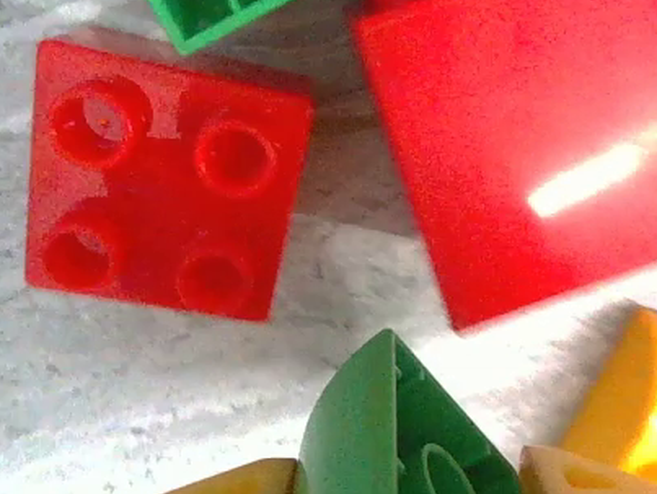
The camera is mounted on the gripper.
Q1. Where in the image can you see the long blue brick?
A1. no long blue brick in view

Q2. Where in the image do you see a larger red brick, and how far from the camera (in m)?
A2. (520, 136), 0.067 m

